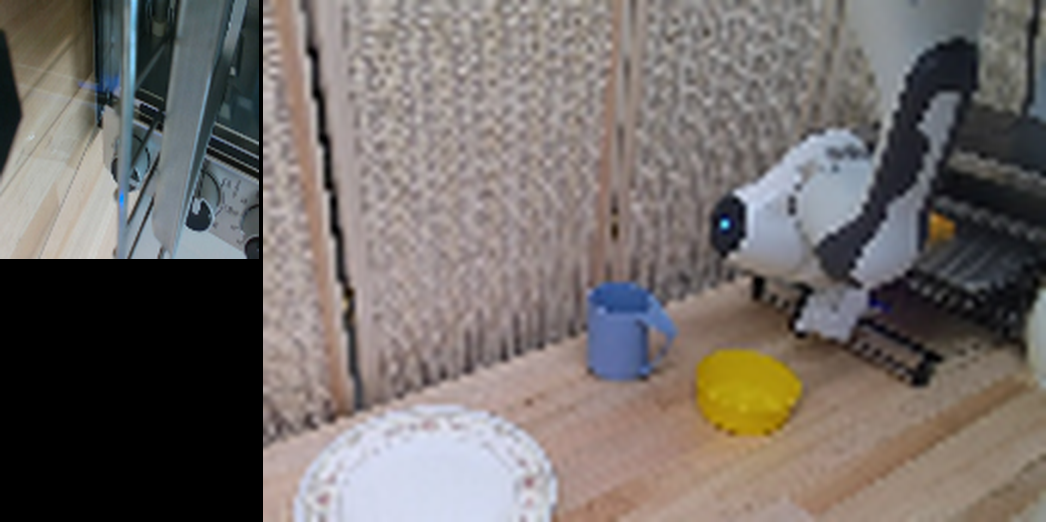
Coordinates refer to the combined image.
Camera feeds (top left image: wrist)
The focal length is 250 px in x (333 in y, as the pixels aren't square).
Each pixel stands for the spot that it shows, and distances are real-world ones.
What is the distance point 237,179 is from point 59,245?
7.27 inches

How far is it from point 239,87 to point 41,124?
0.193 m

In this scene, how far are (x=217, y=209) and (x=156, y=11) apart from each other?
174 mm

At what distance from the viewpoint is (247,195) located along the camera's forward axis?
21.9 centimetres

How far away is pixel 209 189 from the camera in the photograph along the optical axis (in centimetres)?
22.4

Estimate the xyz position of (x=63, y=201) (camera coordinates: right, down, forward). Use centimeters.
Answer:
(-6.7, 5.5, 25.3)

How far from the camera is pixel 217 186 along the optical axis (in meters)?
0.229

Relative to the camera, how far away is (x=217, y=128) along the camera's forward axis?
0.227m

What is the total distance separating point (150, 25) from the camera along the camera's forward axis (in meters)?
0.298

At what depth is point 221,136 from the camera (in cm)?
22.2

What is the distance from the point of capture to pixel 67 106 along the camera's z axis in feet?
0.713

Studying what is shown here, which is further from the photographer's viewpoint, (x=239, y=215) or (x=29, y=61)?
(x=239, y=215)

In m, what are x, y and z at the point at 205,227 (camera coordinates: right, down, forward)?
(0.067, 0.066, 0.224)

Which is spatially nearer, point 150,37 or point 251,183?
point 251,183

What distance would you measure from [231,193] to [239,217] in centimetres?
2.2

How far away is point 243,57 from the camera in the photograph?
11.18 inches
